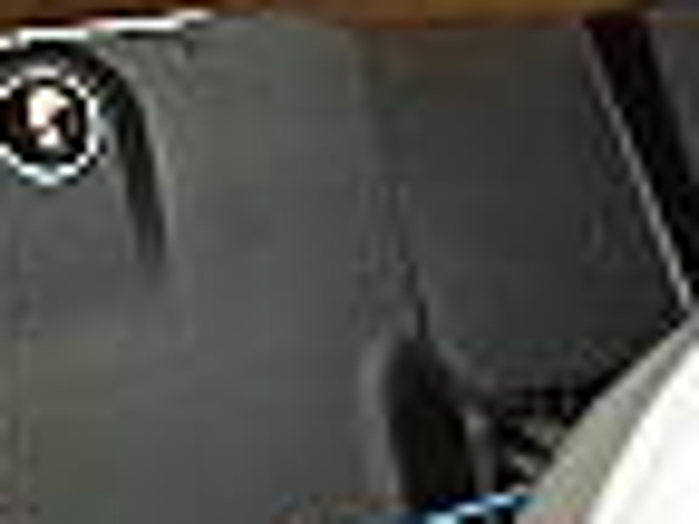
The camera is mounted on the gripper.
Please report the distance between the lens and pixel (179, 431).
About 410 mm
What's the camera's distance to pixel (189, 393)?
About 418 mm
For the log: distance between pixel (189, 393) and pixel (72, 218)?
About 104 mm
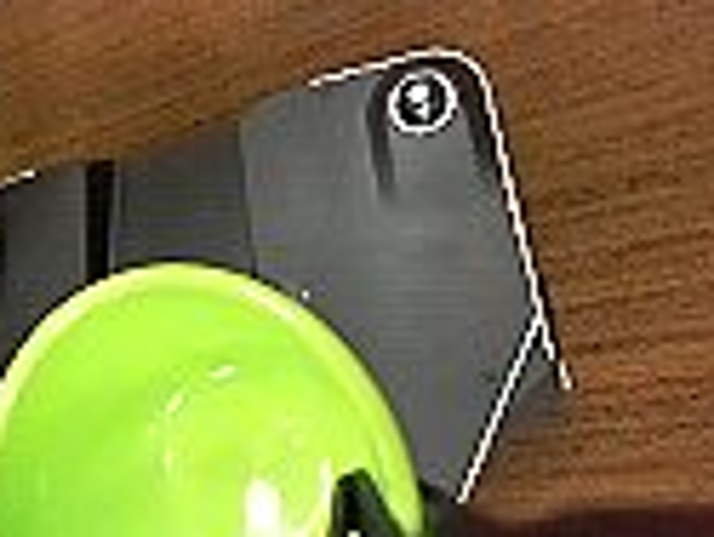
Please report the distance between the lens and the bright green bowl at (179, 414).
About 163 mm
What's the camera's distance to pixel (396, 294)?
About 431 mm
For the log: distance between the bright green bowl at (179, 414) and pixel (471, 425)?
About 276 mm
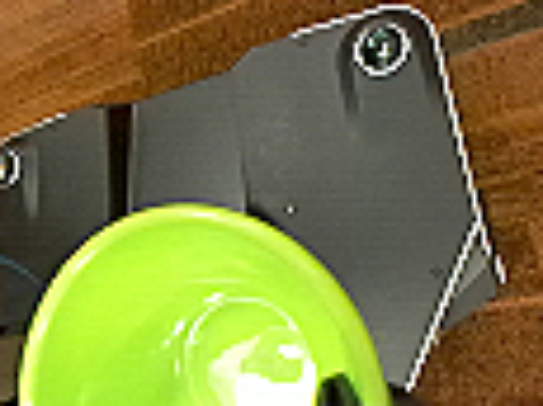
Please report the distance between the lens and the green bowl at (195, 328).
About 174 mm
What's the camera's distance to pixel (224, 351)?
About 168 mm
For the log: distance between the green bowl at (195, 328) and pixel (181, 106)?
About 439 mm
